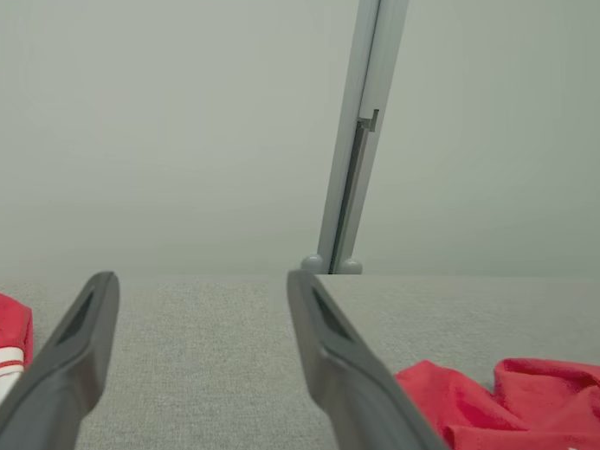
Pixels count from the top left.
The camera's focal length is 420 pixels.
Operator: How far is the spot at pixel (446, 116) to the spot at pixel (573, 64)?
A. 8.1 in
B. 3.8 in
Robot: A
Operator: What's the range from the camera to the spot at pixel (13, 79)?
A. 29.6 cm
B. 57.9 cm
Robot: B
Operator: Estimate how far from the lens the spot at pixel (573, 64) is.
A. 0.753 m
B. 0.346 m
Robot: A
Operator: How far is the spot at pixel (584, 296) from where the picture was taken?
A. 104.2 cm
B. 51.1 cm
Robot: B
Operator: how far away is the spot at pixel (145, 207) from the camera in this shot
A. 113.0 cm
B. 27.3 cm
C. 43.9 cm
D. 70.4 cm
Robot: D
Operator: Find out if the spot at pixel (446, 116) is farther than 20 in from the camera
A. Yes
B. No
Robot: A
